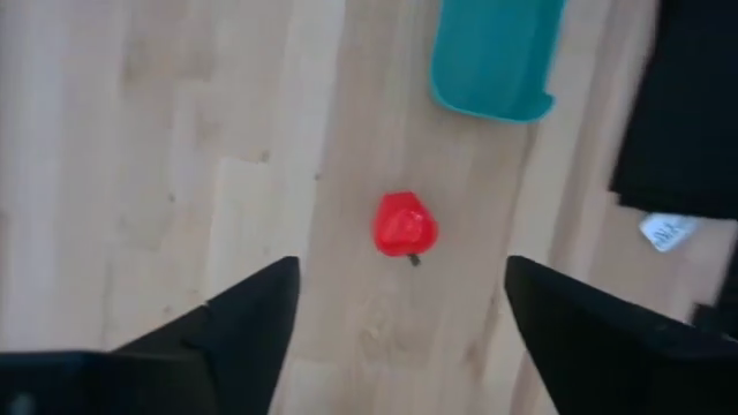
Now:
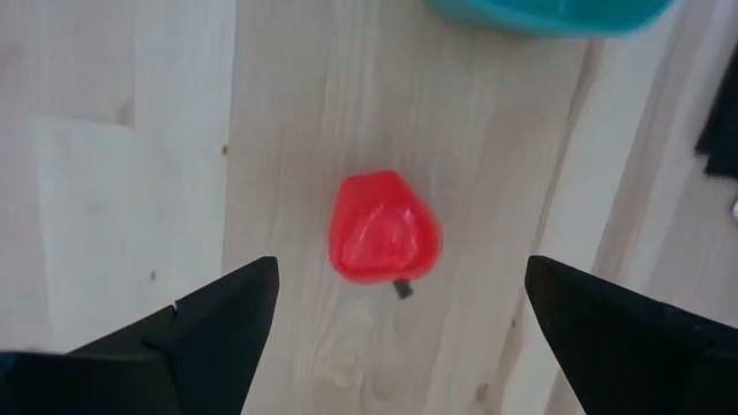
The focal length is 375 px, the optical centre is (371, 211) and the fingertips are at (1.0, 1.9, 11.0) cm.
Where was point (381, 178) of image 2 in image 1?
[404, 195]
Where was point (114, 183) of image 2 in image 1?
[254, 194]
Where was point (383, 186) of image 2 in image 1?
[405, 199]
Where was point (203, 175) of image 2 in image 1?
[303, 191]
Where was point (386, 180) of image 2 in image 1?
[407, 196]
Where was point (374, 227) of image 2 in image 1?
[398, 220]
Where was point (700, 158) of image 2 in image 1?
[612, 195]
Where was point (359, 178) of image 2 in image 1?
[392, 194]
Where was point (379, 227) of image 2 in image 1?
[401, 221]
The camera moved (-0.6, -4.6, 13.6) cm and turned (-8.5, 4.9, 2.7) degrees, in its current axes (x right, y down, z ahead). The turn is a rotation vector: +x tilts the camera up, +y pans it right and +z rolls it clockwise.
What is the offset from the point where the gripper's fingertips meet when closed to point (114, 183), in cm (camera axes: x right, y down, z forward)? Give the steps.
Match in image 1: (254, 194)
Lens distortion: small
Without the rotation = (254, 194) rotated by (8.5, -4.9, -2.7) degrees = (213, 143)
Parallax in x = 213 - 114 = 99 px
Pixels from centre = 213 - 371 = -158 px
Depth = (focal length * move right - pixels from centre * move ahead) / parallax = (375 * (-0.6) - (-158) * 13.6) / 99 = (-225 - (-2148.8)) / 99 = 1923.8 / 99 = 19.4 cm
Right of the camera ≈ -13.5 cm
Down from the camera ≈ -1.4 cm
From the fingertips = (right, down, depth) - fingertips = (-13.5, -1.4, 19.4) - (1.0, 1.9, 11.0) = (-14.5, -3.3, 8.4) cm
If I closed now, would that point be between the fingertips? no
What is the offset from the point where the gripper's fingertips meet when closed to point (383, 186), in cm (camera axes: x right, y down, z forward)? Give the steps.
Match in image 1: (405, 199)
Lens distortion: small
Without the rotation = (405, 199) rotated by (8.5, -4.9, -2.7) degrees = (371, 142)
Parallax in y = 142 - 186 = -44 px
Pixels from centre = 142 - 211 = -69 px
Depth = (focal length * move down - pixels from centre * move ahead) / parallax = (375 * (-4.6) - (-69) * 13.6) / (-44) = (-1725 - (-938.4)) / (-44) = -786.6 / (-44) = 17.9 cm
Right of the camera = (x - centre x) * depth / focal length = (383 - 371) * 17.9 / 375 = 0.6 cm
Down from the camera = (y - centre y) * depth / focal length = (186 - 211) * 17.9 / 375 = -1.2 cm
From the fingertips = (right, down, depth) - fingertips = (0.6, -1.2, 17.9) - (1.0, 1.9, 11.0) = (-0.4, -3.1, 6.9) cm
If I closed now, would that point be between the fingertips? no
